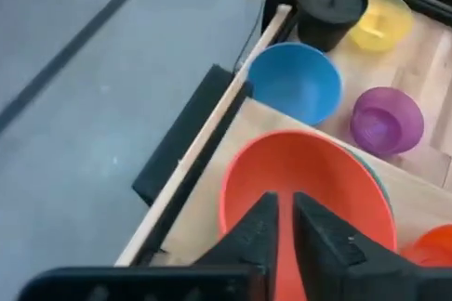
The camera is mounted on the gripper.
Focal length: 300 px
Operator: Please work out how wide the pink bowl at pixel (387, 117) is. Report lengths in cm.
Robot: 11.4 centimetres
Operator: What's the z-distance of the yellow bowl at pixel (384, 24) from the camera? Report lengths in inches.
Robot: 23.2 inches
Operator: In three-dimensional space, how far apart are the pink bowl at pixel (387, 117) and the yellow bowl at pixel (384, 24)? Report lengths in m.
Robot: 0.199 metres
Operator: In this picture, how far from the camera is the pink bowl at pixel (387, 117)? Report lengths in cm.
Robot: 53.2 centimetres
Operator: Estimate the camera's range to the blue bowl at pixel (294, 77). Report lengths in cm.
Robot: 51.1 centimetres
